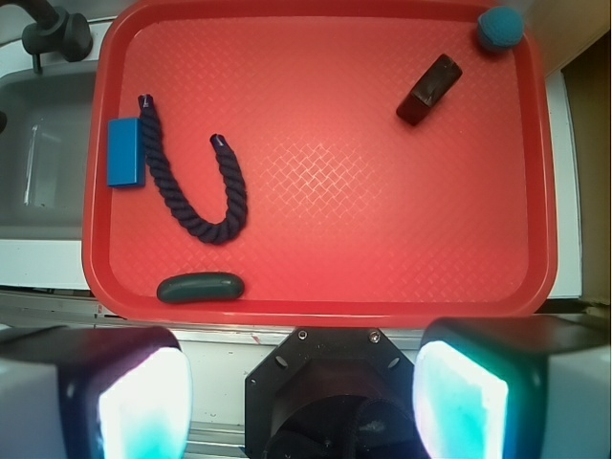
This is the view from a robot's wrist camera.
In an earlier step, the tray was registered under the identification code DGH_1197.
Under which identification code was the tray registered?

DGH_1197

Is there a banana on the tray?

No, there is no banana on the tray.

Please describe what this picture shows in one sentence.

A robot gripper is positioned at the edge of a red tray that holds several small objects, including a dark twisted rope, with part of a sink visible to the left.

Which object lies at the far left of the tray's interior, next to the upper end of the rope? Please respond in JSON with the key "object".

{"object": "blue rectangular block"}

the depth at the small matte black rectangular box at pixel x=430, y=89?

24.4 cm.

